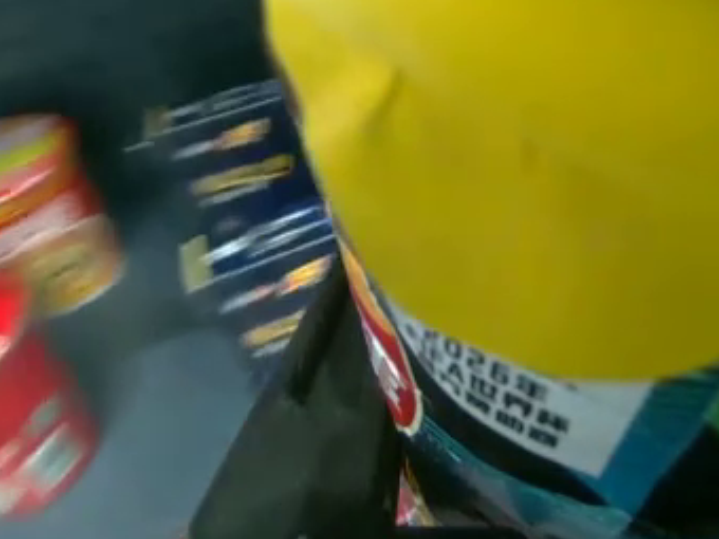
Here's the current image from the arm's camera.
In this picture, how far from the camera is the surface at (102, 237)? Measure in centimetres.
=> The surface at (102, 237) sits about 48.8 cm away.
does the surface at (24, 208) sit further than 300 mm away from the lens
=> Yes
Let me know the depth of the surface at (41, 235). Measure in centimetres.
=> Looks like 44.4 cm.
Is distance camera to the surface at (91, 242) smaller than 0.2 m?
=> No
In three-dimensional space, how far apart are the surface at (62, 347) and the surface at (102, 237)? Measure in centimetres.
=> Best guess: 7.3 cm.
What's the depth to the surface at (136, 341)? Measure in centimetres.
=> Maybe 46.1 cm.
